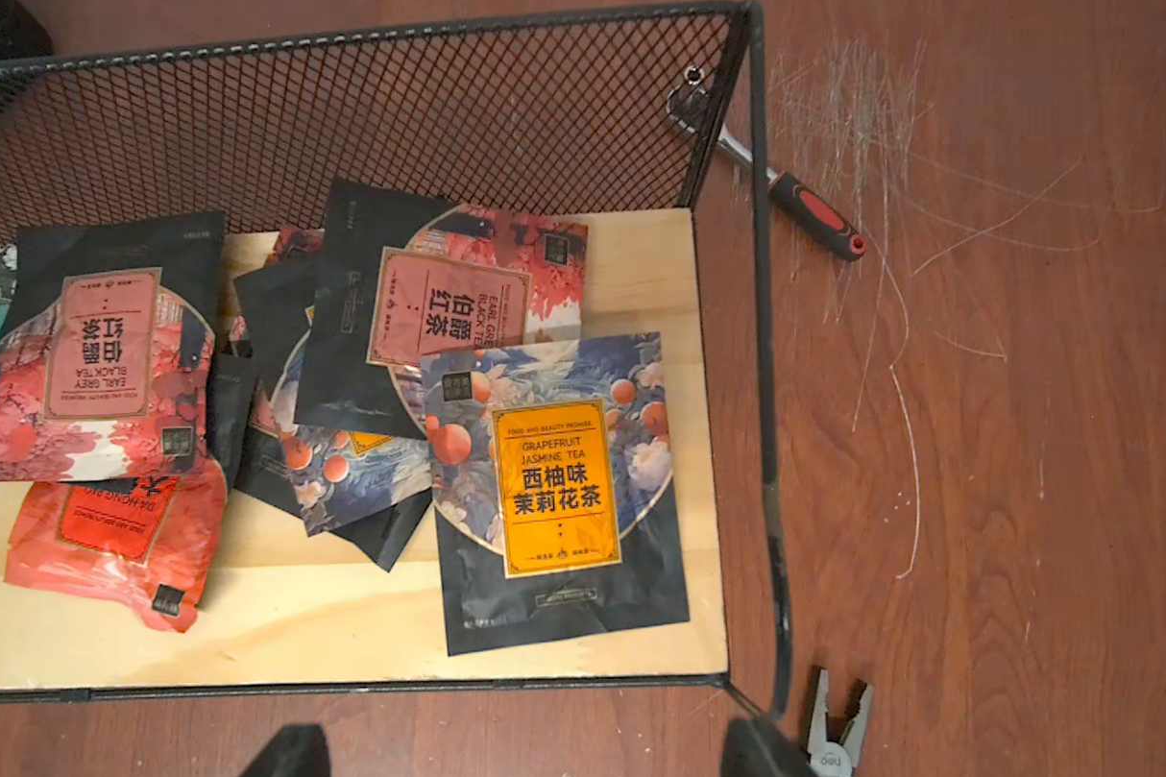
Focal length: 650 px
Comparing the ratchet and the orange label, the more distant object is the ratchet.
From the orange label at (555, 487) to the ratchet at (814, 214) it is 27.4 cm.
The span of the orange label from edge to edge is 3.7 cm.
